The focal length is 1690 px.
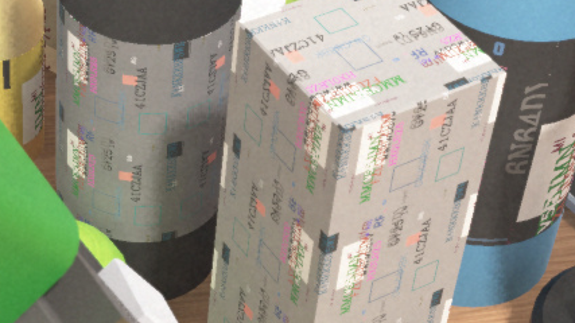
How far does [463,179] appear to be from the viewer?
23.82 inches

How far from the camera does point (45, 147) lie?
2.731 feet

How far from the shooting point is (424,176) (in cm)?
59.0

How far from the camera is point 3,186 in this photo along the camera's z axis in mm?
339

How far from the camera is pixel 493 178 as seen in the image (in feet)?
2.381

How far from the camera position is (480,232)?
2.452ft

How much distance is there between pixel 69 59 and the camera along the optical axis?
2.248ft

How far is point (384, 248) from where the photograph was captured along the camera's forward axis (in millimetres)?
604

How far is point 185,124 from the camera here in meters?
0.694
